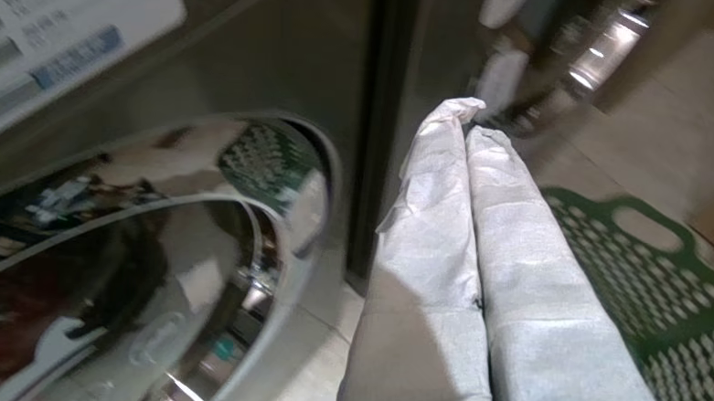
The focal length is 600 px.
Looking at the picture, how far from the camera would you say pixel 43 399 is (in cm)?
42.4

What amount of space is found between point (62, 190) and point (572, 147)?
116.8cm

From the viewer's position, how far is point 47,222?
0.901ft

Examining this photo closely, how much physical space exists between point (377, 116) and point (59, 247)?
0.344 metres

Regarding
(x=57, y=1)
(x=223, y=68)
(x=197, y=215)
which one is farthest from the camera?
(x=197, y=215)

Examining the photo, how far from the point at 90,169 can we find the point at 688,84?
1436 mm

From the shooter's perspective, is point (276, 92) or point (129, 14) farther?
point (276, 92)

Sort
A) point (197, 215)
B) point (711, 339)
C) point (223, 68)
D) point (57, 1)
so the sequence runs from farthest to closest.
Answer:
1. point (711, 339)
2. point (197, 215)
3. point (223, 68)
4. point (57, 1)

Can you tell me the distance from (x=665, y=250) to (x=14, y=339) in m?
0.832

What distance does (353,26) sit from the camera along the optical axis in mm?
361

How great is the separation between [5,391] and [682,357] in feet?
2.978

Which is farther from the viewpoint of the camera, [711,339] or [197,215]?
[711,339]

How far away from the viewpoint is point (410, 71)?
0.502 metres

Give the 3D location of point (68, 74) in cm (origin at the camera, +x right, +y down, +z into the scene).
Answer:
(-9.9, -4.4, 21.0)

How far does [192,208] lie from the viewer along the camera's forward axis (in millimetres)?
382

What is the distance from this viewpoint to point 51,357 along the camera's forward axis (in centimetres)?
39.0

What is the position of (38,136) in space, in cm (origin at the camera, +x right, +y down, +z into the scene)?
(-11.3, -2.3, 22.2)

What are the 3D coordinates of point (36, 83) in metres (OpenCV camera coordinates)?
(-0.105, -0.039, 0.203)

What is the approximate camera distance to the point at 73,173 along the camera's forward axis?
257 millimetres

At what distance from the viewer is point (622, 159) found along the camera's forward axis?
49.27 inches

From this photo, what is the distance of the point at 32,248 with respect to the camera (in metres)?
0.286

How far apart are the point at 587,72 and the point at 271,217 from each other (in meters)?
0.608
